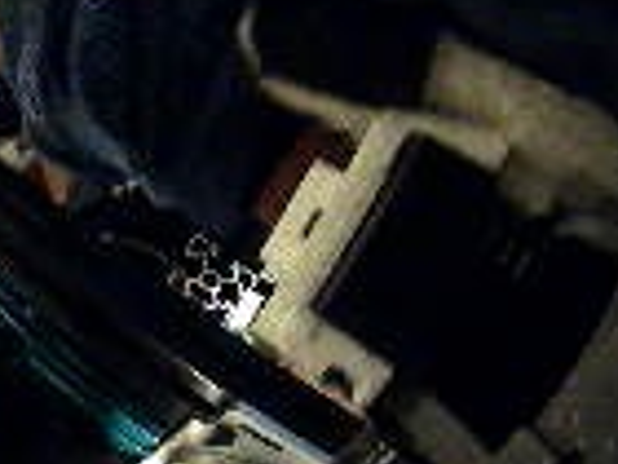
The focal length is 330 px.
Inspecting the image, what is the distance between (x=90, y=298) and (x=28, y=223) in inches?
2.60

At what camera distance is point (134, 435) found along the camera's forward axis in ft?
0.655

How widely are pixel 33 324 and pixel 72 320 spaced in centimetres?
5.1

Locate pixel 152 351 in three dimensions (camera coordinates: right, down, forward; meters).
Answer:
(-0.084, 0.066, 0.162)

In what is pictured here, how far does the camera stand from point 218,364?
0.174 meters

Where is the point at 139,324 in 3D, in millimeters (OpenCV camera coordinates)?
(-91, 51, 161)

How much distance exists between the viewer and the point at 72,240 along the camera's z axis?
0.170 m

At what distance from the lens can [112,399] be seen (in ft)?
0.616

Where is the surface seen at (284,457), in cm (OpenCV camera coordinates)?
(-0.7, 12.7, 16.7)

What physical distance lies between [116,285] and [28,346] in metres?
0.118

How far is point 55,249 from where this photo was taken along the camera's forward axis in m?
0.156

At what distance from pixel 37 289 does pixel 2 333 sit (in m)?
0.098

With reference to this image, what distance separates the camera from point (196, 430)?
169mm

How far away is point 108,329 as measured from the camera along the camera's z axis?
0.538 ft

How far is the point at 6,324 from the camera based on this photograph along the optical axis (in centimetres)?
18.3

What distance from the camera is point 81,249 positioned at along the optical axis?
0.557 ft
